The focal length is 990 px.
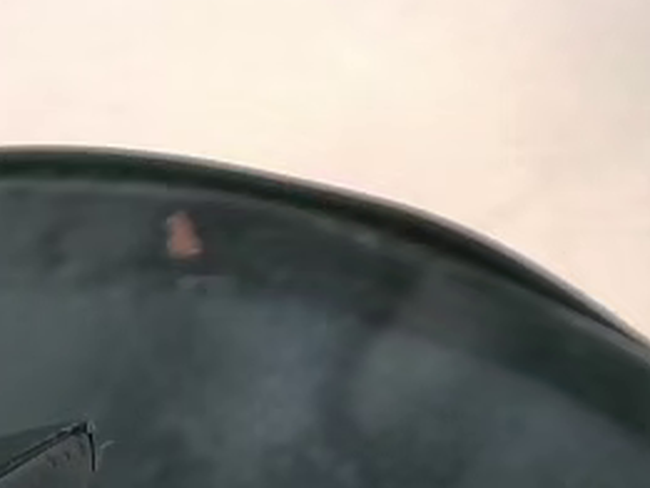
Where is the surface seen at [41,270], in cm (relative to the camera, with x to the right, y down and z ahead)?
(-4.2, 0.4, 14.5)

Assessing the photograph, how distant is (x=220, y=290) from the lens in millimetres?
143

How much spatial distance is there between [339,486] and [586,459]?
1.25 inches

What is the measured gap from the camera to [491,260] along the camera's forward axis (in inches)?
5.70

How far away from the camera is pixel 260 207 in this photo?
0.153m

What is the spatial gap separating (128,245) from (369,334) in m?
0.039

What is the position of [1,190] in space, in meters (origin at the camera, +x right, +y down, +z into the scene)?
(-0.050, -0.008, 0.154)

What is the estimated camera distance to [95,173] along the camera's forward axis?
0.157 metres

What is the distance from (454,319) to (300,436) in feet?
0.096

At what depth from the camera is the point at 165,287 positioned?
0.144 metres

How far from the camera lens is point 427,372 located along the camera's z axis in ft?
0.437

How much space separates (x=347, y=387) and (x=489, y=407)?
0.019 metres

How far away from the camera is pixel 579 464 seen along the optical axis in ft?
0.401

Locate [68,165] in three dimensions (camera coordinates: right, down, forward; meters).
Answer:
(-0.041, -0.012, 0.159)

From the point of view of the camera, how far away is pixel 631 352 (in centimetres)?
13.0

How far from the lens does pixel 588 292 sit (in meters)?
0.163

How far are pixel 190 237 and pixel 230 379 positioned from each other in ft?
0.087

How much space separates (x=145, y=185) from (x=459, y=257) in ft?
0.163
